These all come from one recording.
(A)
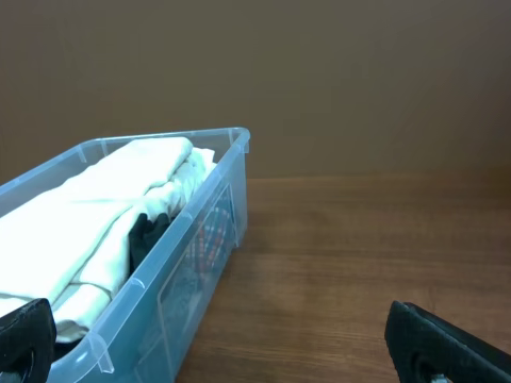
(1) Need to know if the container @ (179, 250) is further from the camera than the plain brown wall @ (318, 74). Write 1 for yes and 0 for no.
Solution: 0
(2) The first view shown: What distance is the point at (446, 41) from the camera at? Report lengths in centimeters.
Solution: 49.7 centimetres
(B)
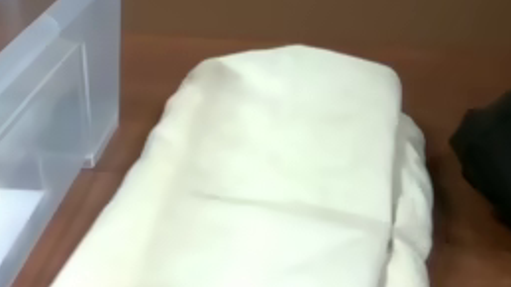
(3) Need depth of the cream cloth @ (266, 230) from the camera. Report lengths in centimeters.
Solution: 32.7 centimetres
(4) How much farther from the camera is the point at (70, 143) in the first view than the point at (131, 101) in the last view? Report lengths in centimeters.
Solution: 17.0 centimetres
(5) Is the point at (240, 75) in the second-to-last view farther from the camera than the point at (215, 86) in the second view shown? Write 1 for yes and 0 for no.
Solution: 1
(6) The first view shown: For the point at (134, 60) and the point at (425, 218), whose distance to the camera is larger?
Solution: the point at (134, 60)
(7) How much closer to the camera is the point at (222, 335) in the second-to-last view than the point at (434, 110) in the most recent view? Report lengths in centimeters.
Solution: 18.7 centimetres
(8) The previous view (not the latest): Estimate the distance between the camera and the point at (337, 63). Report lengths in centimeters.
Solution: 53.3 centimetres
